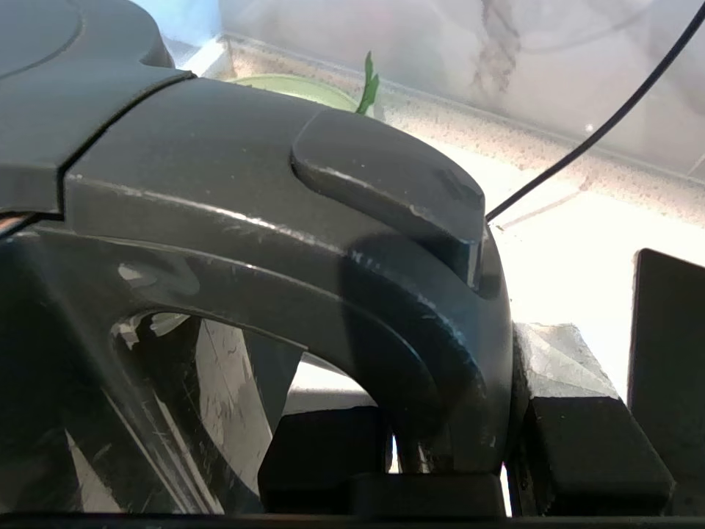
### What's the distance from my viewpoint to the surface at (617, 294) (metres)?
0.407 metres.

### Roughly how much farther back than the surface at (360, 300) is the surface at (445, 107) (metres)?
0.411 metres.

### From the surface at (651, 389), how far is the surface at (617, 294) (metres)?
0.088 metres.

### Tell me the distance from the camera to the surface at (651, 389). Give it in metres.
0.358 metres.

### what is distance between the surface at (569, 351) and the surface at (655, 194)
Give it in metres.
0.451 metres.

